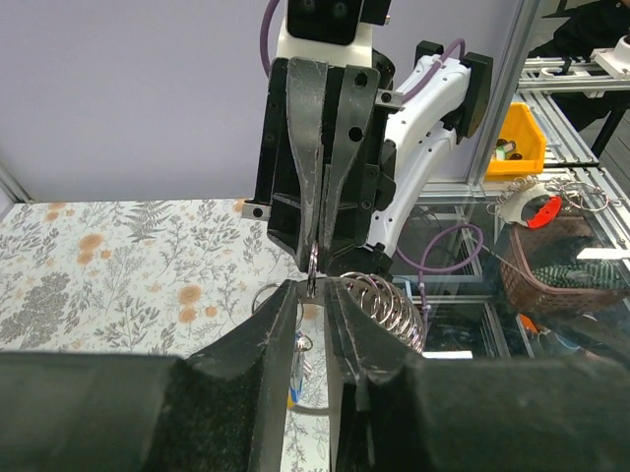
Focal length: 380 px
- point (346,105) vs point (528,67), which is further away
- Point (528,67).
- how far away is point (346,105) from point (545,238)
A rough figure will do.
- 66 cm.
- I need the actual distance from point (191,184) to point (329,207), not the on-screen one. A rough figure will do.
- 75 cm.
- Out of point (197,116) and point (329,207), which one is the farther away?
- Point (197,116).
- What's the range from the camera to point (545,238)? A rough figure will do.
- 71 cm.
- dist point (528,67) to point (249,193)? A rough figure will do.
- 93 cm.
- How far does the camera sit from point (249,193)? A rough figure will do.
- 87 cm.
